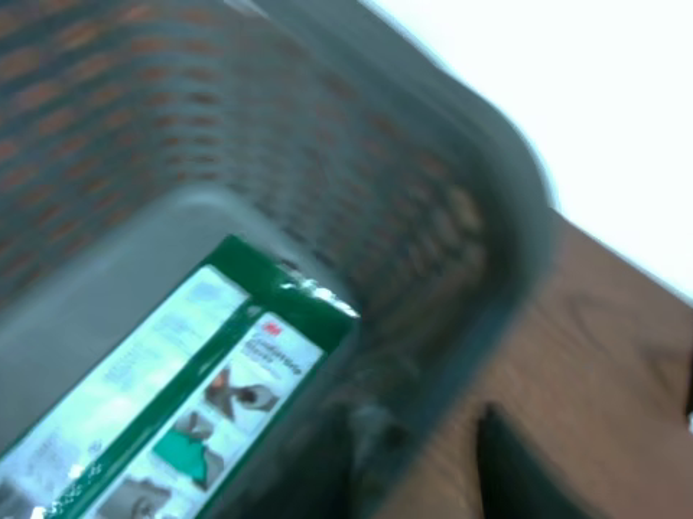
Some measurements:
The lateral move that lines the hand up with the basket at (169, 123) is nineteen centimetres left.
